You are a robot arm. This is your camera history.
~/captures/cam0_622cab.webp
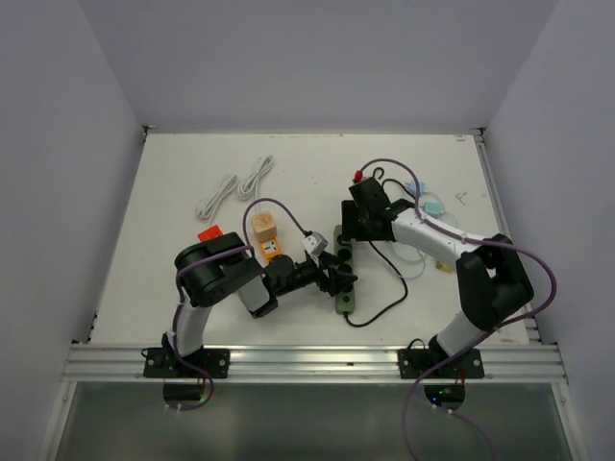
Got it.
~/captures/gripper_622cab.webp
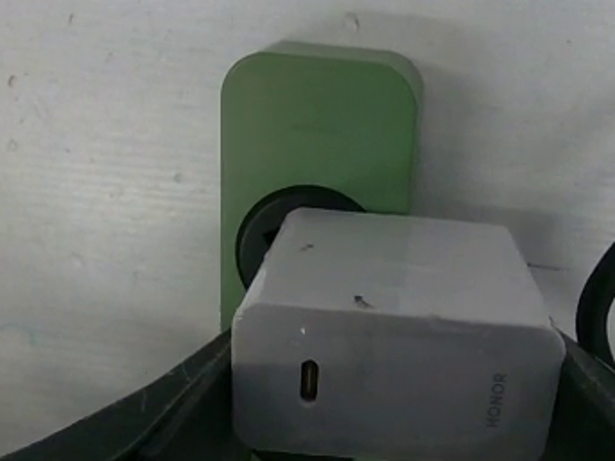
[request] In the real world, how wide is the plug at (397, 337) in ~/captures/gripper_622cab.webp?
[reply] That'd be about 0.055 m.
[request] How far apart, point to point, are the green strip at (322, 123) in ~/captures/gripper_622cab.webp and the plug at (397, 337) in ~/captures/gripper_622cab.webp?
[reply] It's about 0.068 m.
